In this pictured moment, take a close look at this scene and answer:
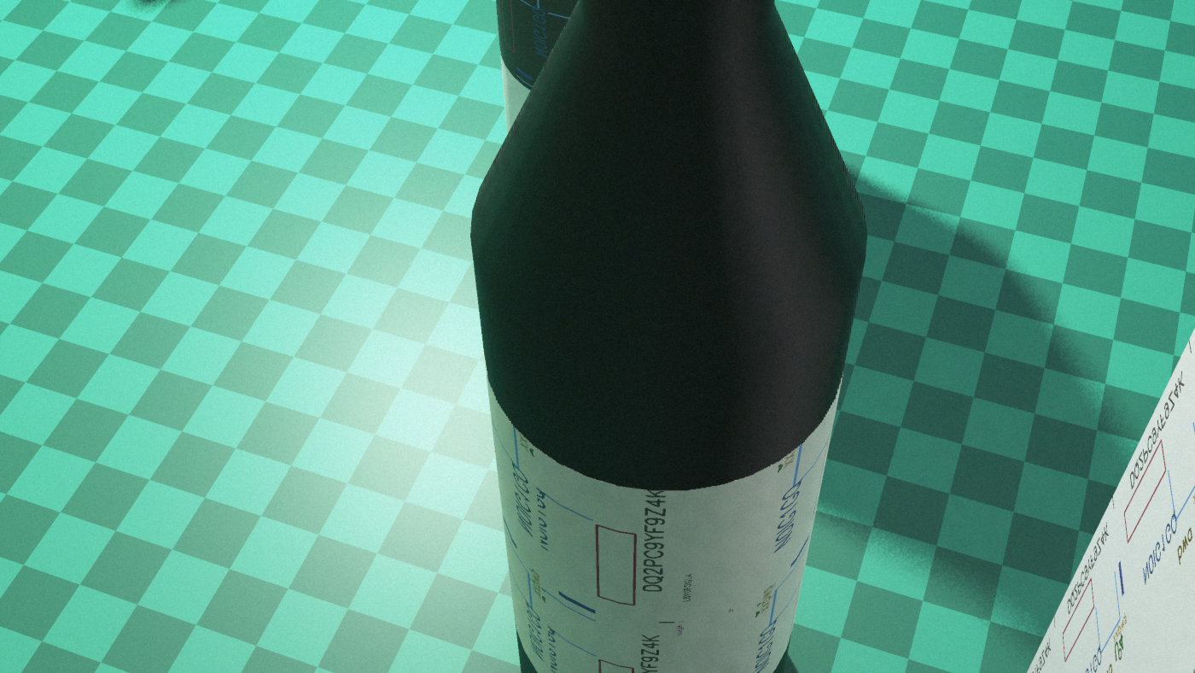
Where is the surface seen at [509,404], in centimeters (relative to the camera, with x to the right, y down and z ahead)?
(-1.8, 1.4, 28.7)

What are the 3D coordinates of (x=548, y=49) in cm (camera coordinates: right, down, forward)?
(-1.7, -9.9, 49.8)

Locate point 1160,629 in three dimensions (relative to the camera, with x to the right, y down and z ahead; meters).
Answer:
(0.104, 0.054, 0.265)

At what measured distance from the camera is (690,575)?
0.307m

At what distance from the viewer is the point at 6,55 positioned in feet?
1.958

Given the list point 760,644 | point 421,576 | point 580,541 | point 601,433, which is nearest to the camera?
point 601,433

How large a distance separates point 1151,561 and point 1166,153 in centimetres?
32.2

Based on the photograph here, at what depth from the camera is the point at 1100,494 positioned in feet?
1.495

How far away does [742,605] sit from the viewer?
32.6 cm

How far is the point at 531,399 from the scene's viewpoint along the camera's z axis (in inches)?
10.84

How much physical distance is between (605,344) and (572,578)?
8.5 centimetres

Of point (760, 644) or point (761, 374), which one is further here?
point (760, 644)

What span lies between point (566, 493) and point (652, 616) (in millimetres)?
45

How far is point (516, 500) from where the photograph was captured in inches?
12.42

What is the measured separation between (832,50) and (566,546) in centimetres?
34.3

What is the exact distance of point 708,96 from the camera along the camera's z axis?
229 millimetres

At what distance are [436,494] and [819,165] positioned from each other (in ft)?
0.787

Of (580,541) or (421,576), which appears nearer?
(580,541)

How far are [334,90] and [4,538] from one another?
8.78 inches

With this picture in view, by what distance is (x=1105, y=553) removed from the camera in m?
0.306

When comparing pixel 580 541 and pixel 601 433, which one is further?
pixel 580 541

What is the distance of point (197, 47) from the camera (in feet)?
1.965

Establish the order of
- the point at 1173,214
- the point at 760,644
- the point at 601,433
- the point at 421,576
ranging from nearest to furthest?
the point at 601,433 < the point at 760,644 < the point at 421,576 < the point at 1173,214
